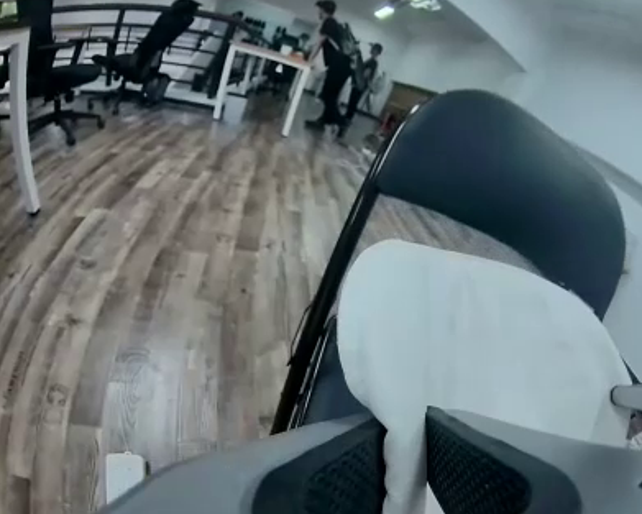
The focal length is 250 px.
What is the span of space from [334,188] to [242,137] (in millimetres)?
786

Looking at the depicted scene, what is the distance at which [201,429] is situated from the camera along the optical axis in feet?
1.535

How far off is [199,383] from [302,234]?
0.712 meters

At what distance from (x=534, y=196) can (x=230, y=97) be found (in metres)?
2.181

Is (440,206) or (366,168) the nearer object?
(440,206)

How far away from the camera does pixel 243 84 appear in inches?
97.14

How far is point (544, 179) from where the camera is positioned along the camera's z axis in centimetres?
20.5

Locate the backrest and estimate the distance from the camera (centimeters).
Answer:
[509,188], 21.4 centimeters

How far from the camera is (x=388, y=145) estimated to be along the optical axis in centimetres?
22.9

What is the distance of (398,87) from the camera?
393.3 centimetres

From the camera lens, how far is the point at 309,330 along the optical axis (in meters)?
0.256

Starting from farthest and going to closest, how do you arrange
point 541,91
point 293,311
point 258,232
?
point 541,91 > point 258,232 > point 293,311

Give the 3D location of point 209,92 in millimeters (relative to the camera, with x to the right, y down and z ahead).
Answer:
(-1022, -1407, 2010)

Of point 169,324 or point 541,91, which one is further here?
point 541,91

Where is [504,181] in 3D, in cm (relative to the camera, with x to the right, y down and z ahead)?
(18.9, -8.8, 21.4)

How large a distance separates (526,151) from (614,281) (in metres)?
0.258

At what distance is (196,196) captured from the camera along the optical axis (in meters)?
1.082

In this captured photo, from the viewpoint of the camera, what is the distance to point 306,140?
2.128m

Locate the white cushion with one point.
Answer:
(468, 344)
